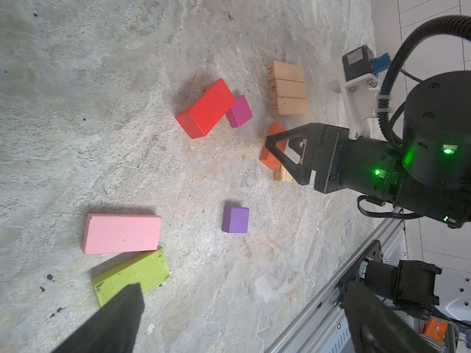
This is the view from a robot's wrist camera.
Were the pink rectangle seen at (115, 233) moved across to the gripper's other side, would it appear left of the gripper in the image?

No.

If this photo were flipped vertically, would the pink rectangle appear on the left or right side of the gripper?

Left.

